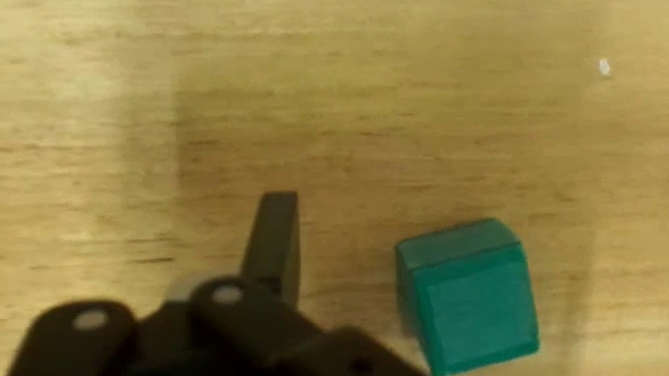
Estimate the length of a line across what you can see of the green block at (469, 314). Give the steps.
Actual size ≈ 4.0 cm
Edges: (448, 230), (482, 365)
Size in the image = sqrt((482 - 448)^2 + (365 - 230)^2) = 139 px
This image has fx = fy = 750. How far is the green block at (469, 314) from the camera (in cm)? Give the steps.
Distance = focal length * actual size / size in the image = 750 * 4.0 / 139 = 21.6 cm
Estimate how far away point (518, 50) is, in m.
0.22
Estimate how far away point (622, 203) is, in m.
0.24
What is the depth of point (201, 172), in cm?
21.4
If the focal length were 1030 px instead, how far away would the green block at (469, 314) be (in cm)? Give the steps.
Distance = focal length * actual size / size in the image = 1030 * 4.0 / 139 = 29.6 cm
